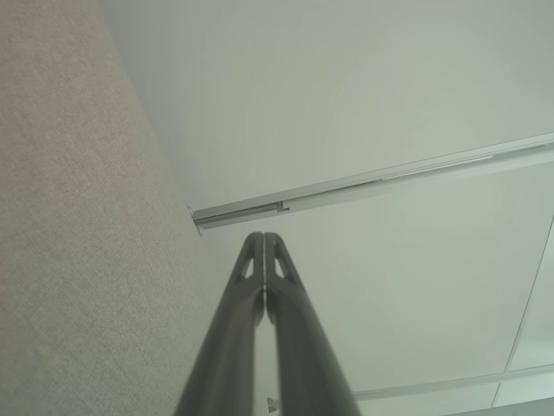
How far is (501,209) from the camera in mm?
833

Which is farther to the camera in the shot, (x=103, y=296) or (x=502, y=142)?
(x=502, y=142)

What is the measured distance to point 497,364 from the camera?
1.09 meters

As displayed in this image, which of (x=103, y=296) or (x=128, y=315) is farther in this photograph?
(x=128, y=315)

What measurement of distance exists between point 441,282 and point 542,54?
68.8 cm

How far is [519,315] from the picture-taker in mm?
985

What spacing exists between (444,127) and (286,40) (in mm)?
443

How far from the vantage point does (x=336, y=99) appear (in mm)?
676

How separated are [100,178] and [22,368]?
0.15 metres

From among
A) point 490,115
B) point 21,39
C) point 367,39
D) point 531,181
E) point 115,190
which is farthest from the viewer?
point 531,181

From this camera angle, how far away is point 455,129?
0.72m

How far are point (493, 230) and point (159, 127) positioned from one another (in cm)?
100.1

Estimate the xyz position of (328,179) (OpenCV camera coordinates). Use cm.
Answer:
(13.7, -7.6, 76.9)

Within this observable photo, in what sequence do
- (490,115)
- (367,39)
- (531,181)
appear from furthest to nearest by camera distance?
1. (531,181)
2. (490,115)
3. (367,39)

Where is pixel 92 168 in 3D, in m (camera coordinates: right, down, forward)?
(-0.154, -0.033, 0.231)

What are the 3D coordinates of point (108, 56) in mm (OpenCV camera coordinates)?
(-186, -167, 307)

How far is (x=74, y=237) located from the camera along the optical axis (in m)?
0.19

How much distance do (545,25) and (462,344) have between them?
1027mm

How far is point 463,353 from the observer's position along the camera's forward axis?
3.499 feet

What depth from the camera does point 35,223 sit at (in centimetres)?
16.7

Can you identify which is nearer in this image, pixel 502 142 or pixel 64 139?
pixel 64 139

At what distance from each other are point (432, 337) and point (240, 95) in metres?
1.11

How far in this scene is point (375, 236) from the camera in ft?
2.84
